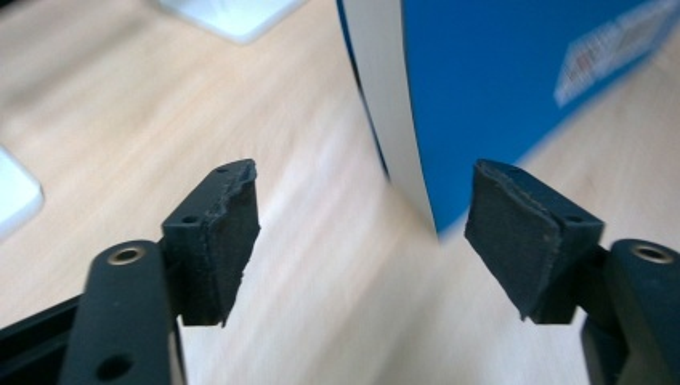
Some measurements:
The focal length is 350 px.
<question>I need to know if the point at column 23, row 138 is closer than 20 in to the camera. Return JSON.</question>
<answer>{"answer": true}</answer>
<question>I need to know if the point at column 239, row 262 is closer than 5.5 in to the camera. Return JSON.</question>
<answer>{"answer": true}</answer>
<question>I need to know if the point at column 311, row 313 is closer than 10 in to the camera. Return JSON.</question>
<answer>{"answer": true}</answer>
<question>I need to know if the point at column 549, row 356 is closer than 3.5 in to the camera. Return JSON.</question>
<answer>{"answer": false}</answer>
<question>I need to know if the point at column 137, row 183 is closer than 18 in to the camera. Return JSON.</question>
<answer>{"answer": true}</answer>
<question>I need to know if the point at column 507, row 268 is closer than 7 in to the camera. Return JSON.</question>
<answer>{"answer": true}</answer>
<question>Give the depth of the point at column 50, row 260 relative to the camera. (Unit: inches) Return JSON.</question>
<answer>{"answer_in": 6.6}</answer>
<question>how far between the point at column 50, row 260 and the point at column 507, row 268
(Unit: inches) Return JSON.</question>
<answer>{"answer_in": 7.9}</answer>
